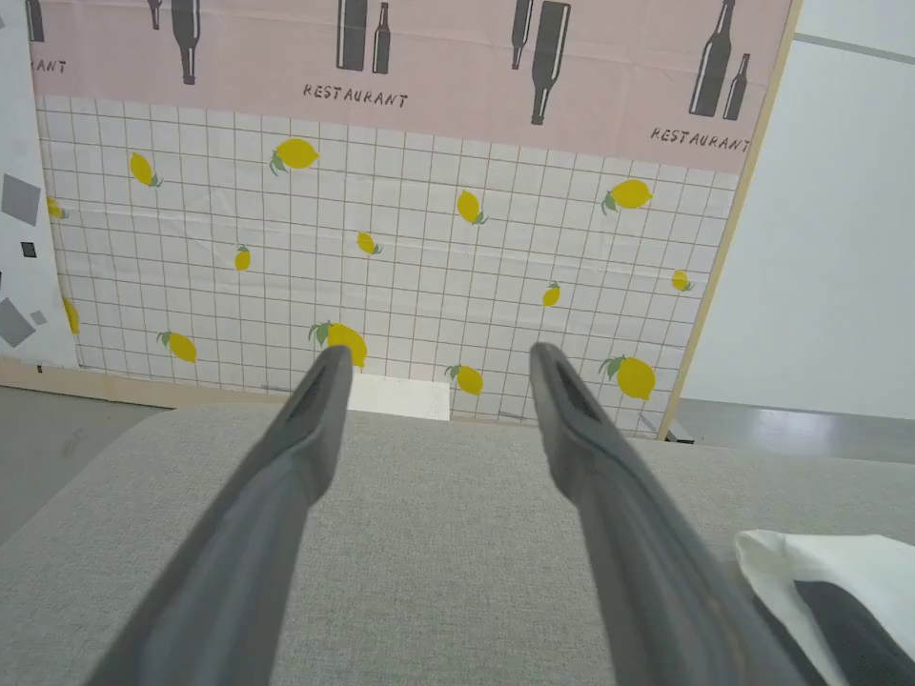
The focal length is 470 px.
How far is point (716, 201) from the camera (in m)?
0.818
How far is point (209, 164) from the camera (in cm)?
83.5
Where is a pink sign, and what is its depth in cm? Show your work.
Position in the image: (628, 79)
Endpoints: (36, 86), (766, 86)
Size in the image = 766 - 36 = 730 px
Actual size ≈ 124.7 cm
Distance from the camera = focal length · actual size / size in the image = 470 · 124.7 / 730 = 80.3 cm
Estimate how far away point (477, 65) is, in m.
0.762
